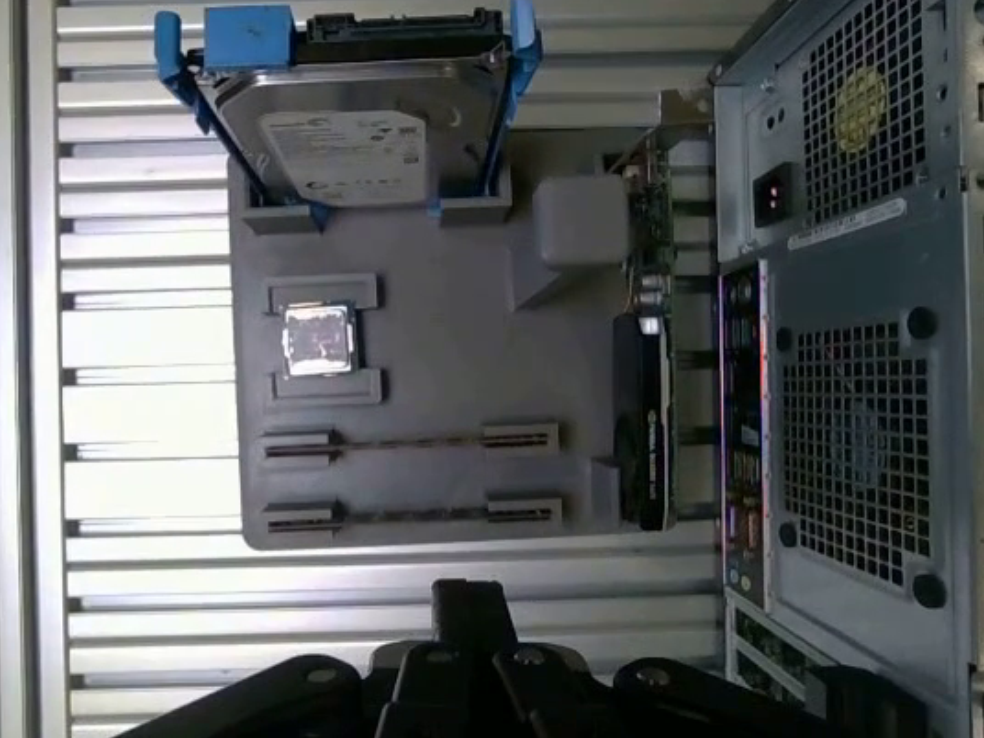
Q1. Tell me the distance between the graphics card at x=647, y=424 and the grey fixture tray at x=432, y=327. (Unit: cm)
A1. Approximately 12.0 cm.

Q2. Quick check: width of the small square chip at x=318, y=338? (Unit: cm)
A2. Just about 3.4 cm.

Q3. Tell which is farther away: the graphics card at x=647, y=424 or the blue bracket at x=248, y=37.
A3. It's the graphics card.

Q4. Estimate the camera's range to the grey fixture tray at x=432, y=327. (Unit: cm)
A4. Looks like 36.6 cm.

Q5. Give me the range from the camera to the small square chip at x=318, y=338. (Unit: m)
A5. I'd estimate 0.355 m.

